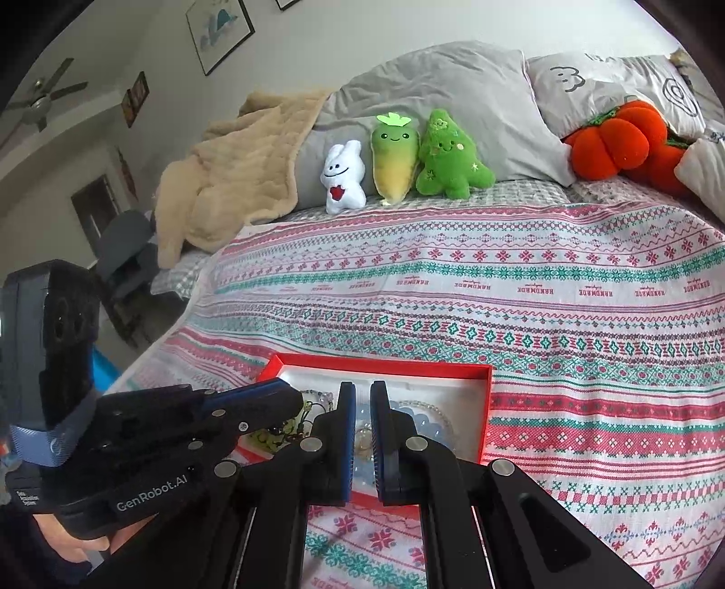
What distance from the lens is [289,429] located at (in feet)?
0.60

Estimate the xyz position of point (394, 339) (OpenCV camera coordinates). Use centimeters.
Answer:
(2.9, 1.9, 26.0)

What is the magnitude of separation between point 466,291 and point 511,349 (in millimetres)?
91

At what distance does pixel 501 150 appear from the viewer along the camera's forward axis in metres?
0.48

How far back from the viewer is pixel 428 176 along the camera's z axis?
20.01 inches

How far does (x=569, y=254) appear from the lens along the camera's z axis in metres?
0.25

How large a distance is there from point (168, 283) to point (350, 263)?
96.8cm

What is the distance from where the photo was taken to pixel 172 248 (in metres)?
0.96

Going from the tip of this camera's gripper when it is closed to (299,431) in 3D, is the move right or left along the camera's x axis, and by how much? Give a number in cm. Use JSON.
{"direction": "left", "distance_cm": 4.6}

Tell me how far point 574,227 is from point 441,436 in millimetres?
312

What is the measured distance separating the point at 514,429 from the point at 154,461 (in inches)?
8.34

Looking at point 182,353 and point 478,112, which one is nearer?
point 182,353

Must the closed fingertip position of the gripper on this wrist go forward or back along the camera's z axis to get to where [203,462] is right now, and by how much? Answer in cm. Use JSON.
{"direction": "back", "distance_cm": 4.7}

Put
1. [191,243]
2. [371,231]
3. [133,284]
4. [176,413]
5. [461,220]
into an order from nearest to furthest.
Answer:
1. [176,413]
2. [461,220]
3. [371,231]
4. [191,243]
5. [133,284]

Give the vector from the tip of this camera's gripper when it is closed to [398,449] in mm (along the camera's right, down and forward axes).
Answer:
(10, 4, -50)

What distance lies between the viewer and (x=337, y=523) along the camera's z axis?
155mm

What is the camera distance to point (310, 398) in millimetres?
208

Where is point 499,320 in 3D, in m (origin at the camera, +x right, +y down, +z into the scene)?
(0.130, 0.001, 0.247)

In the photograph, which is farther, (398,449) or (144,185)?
(144,185)

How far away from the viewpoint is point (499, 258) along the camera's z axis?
29.4 cm

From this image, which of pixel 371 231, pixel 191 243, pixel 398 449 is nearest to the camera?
pixel 398 449

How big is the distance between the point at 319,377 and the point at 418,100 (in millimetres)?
676

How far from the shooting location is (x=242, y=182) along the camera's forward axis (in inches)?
32.45

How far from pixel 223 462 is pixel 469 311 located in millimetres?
250

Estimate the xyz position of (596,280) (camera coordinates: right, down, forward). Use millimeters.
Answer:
(245, -41, 216)

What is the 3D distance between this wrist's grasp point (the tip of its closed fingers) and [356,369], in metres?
0.08

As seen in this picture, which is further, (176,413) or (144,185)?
(144,185)
